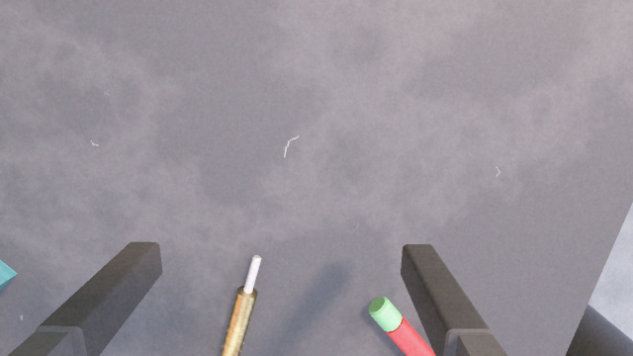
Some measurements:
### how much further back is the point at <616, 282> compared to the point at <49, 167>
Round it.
0.39m

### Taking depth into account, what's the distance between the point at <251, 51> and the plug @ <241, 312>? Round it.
0.11m

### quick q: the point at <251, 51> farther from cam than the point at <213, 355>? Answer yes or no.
no

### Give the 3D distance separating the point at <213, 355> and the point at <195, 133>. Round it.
0.11m

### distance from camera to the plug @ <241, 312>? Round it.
0.16m

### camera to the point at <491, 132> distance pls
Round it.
0.15m

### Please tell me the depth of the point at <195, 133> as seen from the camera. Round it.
0.15m

